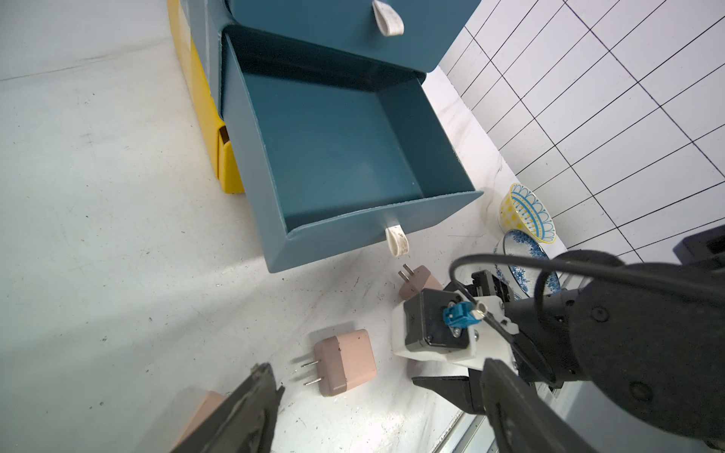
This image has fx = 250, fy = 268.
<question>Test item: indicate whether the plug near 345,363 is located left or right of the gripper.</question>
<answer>left</answer>
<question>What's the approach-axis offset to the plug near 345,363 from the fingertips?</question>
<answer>around 0.079 meters</answer>
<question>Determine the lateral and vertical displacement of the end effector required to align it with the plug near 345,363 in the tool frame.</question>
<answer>left: 0.022 meters, down: 0.104 meters</answer>
